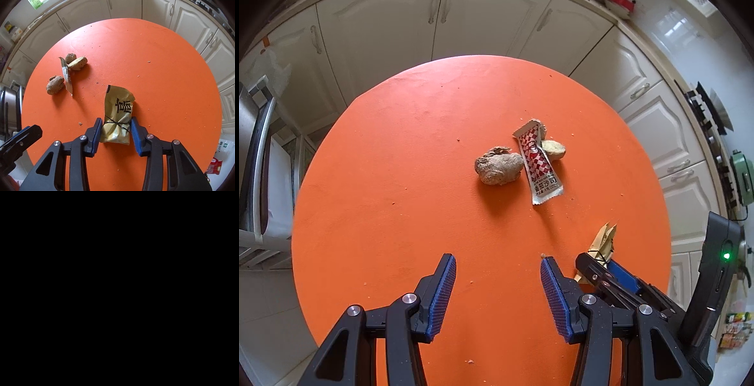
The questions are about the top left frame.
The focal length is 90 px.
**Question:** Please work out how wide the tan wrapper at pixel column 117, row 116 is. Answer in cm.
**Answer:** Something like 3.2 cm.

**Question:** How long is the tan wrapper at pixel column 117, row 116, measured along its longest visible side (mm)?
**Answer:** About 64 mm.

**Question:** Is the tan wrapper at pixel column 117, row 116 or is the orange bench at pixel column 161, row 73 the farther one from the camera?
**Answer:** Looks like the orange bench.

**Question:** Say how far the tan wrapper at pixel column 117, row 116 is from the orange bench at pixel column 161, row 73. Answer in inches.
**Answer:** About 3.9 in, straight-line.

